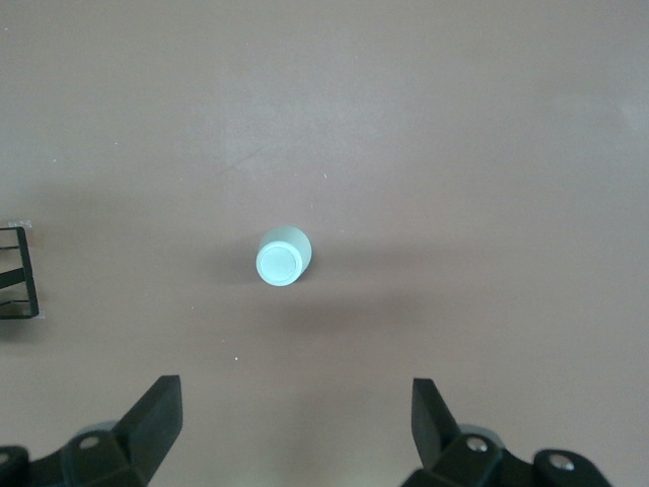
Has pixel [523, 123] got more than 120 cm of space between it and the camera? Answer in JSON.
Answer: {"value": false}
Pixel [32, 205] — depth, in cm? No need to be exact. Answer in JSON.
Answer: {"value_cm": 54}
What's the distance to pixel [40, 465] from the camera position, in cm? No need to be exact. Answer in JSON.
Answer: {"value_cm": 10}
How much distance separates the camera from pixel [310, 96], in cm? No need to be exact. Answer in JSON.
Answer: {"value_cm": 52}
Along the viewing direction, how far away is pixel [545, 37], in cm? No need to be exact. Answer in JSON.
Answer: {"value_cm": 51}
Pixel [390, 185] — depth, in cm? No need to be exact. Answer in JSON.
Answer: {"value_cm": 54}
